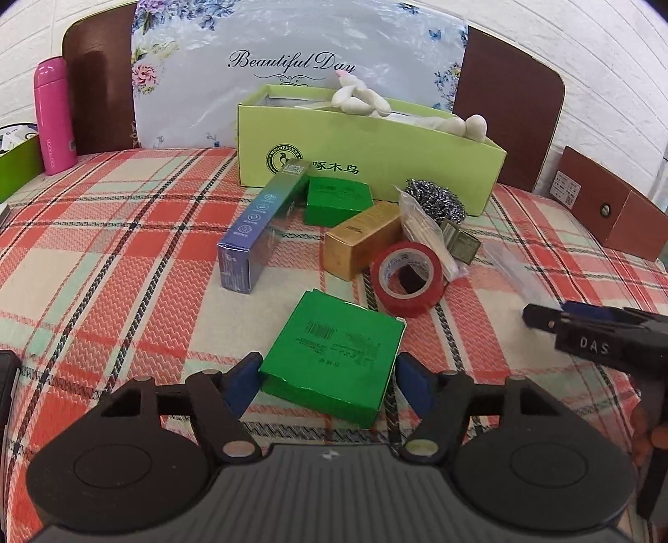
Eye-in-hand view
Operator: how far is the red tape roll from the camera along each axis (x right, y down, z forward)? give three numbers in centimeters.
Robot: (5.7, -0.3, 22.1)
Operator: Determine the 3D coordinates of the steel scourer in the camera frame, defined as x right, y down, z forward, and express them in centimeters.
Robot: (10.0, -7.7, 27.2)
